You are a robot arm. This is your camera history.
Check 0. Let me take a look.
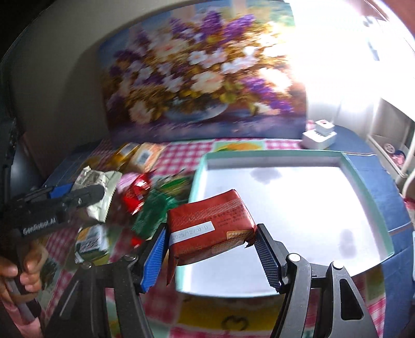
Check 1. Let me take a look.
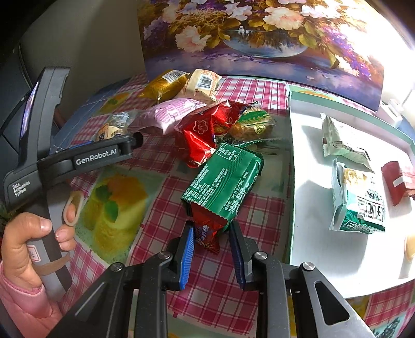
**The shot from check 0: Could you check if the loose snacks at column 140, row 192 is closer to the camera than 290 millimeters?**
Yes

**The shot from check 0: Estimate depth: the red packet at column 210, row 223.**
106 millimeters

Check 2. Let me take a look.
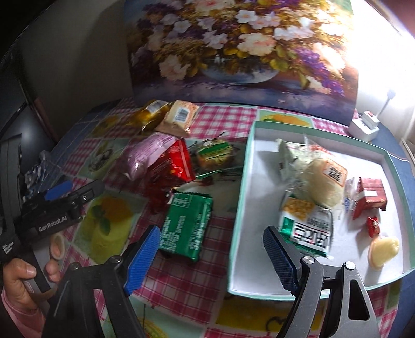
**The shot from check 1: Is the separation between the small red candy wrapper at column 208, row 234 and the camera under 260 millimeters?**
Yes

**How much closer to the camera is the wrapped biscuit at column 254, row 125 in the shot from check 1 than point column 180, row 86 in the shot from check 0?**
183 millimeters

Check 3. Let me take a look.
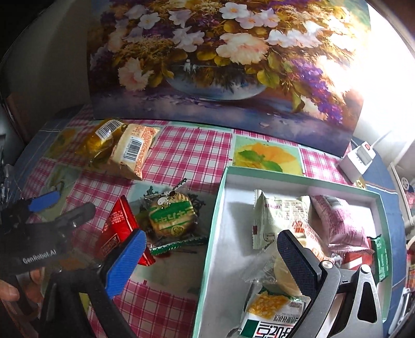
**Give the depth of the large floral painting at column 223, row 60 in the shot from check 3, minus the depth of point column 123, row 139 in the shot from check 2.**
-122 millimeters

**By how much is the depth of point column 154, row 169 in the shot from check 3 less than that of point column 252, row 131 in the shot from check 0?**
149 millimeters

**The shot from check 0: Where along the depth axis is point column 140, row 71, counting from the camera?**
332 millimeters

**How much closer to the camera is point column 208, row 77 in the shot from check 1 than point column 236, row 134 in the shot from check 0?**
161 millimeters

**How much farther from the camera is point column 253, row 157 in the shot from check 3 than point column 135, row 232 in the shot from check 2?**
52 millimeters

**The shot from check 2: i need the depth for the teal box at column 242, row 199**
163 millimeters

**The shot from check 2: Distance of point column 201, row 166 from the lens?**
216 millimeters

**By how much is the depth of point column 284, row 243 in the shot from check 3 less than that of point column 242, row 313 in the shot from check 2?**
23 millimeters

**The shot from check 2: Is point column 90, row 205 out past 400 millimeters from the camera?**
No

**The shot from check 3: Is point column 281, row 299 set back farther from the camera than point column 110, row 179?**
No

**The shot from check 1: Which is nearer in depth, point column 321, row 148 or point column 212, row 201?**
Point column 212, row 201

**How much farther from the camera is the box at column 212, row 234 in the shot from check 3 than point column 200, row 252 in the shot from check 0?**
46 millimeters

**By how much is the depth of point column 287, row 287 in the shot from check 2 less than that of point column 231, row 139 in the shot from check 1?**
106 millimeters

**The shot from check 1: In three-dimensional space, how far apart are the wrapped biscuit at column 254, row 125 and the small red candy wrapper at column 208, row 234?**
122 millimeters

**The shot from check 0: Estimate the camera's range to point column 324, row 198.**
212 millimeters

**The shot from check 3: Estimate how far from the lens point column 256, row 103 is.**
233 millimeters

